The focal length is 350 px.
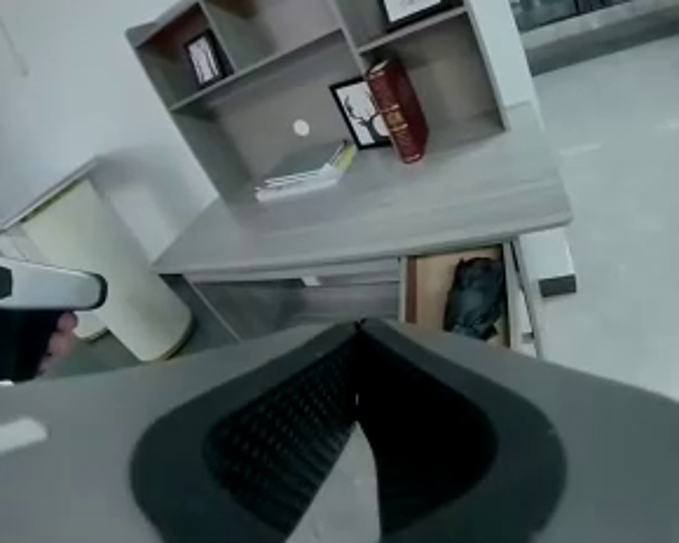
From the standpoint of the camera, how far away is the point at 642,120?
1448 millimetres

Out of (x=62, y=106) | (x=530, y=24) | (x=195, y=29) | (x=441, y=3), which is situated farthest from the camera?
(x=530, y=24)

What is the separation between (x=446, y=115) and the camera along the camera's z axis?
0.819 meters

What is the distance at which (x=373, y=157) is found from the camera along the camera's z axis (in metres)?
0.890

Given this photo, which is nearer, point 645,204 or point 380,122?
point 380,122

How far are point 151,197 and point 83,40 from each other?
73.2cm

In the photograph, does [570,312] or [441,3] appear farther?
[570,312]

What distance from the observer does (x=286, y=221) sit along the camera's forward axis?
2.764 ft

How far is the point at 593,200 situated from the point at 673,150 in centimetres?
52.2

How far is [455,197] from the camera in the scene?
605 mm

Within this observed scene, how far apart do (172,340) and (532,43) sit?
351.2cm

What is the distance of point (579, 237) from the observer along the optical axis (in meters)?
1.267

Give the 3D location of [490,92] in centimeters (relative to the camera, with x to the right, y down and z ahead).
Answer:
(37.4, -41.9, 73.5)

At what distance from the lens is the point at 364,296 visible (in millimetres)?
1229

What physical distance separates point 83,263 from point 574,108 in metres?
2.741

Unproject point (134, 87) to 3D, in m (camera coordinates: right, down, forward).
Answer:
(-0.777, -0.623, 1.084)

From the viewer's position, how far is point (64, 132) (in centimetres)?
143.8

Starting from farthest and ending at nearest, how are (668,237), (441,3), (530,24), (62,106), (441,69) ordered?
(530,24) → (62,106) → (668,237) → (441,69) → (441,3)

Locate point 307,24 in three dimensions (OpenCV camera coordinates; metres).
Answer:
(-0.091, -0.616, 0.746)

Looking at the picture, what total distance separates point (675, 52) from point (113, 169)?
3.736 meters

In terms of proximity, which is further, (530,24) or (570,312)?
(530,24)

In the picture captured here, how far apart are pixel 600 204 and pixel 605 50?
6.729 ft

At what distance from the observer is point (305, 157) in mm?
989
